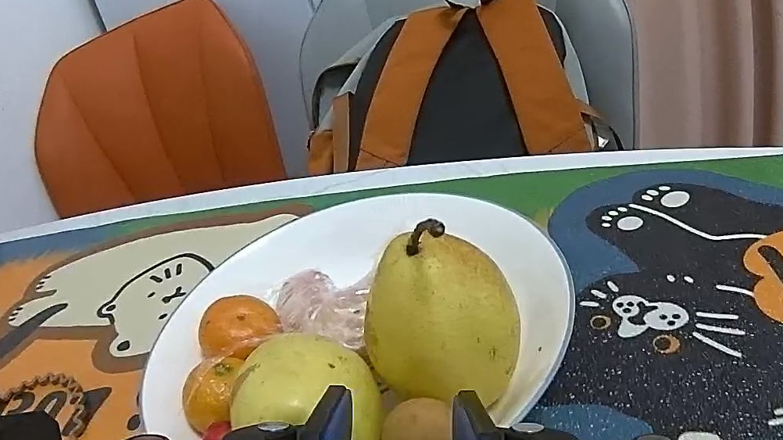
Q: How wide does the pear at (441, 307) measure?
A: roughly 2.2 inches
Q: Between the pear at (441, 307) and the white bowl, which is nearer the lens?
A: the pear
